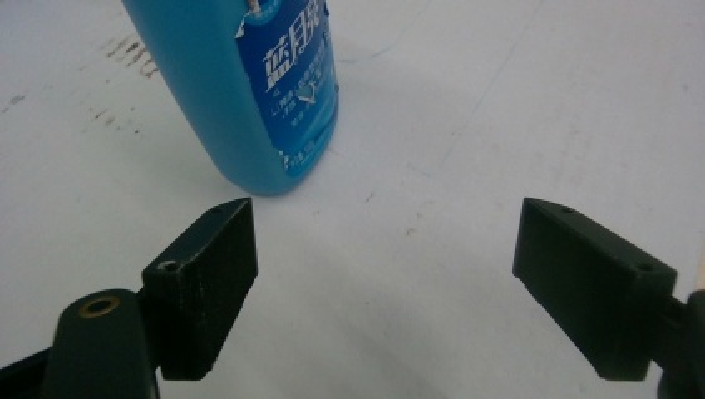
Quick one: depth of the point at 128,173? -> roughly 20.1 centimetres
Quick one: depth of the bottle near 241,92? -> roughly 12.6 centimetres
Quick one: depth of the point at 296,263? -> roughly 16.9 centimetres
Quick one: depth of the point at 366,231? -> roughly 17.5 centimetres
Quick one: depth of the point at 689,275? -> roughly 15.7 centimetres
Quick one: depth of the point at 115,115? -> roughly 22.4 centimetres
